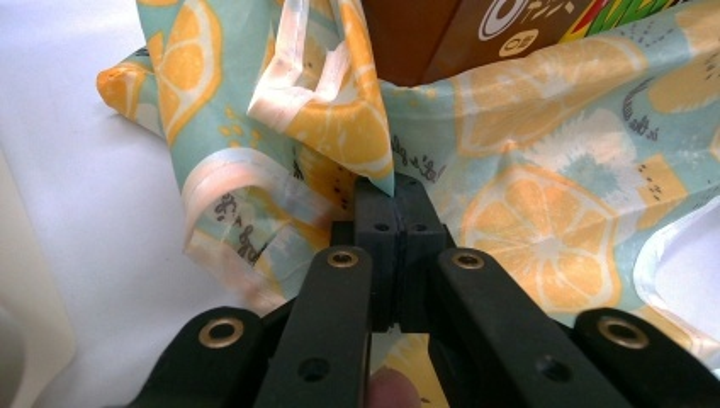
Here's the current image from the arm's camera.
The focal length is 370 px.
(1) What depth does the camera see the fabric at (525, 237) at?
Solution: 11.4 cm, roughly.
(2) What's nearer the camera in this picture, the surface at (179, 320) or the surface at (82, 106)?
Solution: Closer: the surface at (179, 320)
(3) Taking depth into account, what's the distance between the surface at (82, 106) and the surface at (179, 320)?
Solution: Approximately 8.4 cm.
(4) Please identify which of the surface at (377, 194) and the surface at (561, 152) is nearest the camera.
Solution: The surface at (377, 194) is the nearer one.
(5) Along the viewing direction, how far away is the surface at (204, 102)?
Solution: Its depth is about 8.3 cm.
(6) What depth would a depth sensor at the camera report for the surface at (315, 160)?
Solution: That's 9.6 cm.
